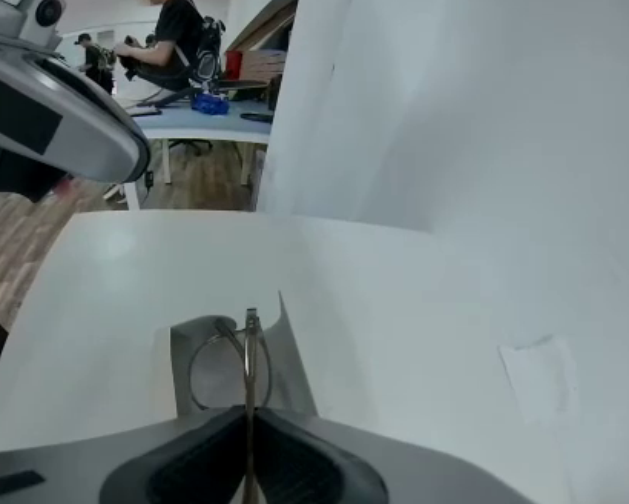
> Say the depth of pixel [89, 400].
[a] 5.9 centimetres
[b] 12.9 centimetres
[c] 8.8 centimetres
[c]
> What distance separates pixel [174, 312] from pixel [172, 120]?
[a] 20.2 centimetres
[b] 9.3 centimetres
[c] 94.5 centimetres
[d] 43.7 centimetres
[c]
> I'd like the distance from the camera to pixel [166, 285].
[a] 64.5 centimetres
[b] 18.2 centimetres
[c] 34.3 centimetres
[b]
> I'd like the distance from the camera to pixel [444, 137].
[a] 43.8 centimetres
[b] 76.4 centimetres
[a]
